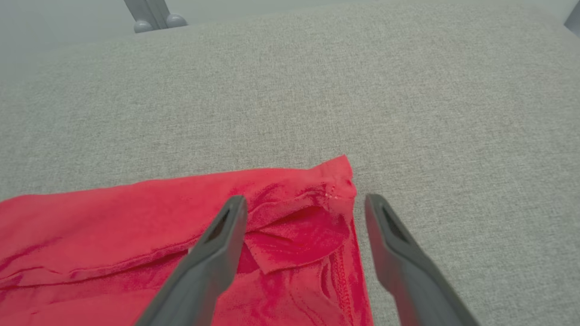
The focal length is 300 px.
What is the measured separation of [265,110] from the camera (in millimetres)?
252

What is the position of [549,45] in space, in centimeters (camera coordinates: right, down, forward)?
(25.9, -11.7, 28.9)

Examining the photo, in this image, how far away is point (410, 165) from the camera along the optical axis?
213mm

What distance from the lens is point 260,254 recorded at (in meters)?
0.16

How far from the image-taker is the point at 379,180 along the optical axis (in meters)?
0.21

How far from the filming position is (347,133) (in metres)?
0.23

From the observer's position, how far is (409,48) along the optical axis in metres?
0.29

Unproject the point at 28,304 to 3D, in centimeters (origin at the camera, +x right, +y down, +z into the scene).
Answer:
(-16.1, 8.7, 17.3)

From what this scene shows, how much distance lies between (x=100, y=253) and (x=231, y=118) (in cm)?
13.5

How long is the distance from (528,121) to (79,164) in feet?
1.17

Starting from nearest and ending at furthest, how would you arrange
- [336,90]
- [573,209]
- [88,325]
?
[88,325]
[573,209]
[336,90]

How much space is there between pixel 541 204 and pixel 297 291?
172 millimetres

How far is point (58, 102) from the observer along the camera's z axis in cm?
28.4

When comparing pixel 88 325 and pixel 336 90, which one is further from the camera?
pixel 336 90

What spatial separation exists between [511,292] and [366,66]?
0.21 meters

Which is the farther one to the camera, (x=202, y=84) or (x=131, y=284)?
(x=202, y=84)

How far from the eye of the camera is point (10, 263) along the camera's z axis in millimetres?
176

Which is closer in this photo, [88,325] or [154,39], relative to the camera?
[88,325]

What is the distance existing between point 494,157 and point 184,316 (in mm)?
232

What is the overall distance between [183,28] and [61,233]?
26.9cm

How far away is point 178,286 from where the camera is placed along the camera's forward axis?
6.7cm

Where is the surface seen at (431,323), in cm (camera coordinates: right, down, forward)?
(3.1, 3.5, 6.1)

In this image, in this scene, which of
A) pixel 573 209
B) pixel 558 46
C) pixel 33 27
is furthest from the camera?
pixel 33 27
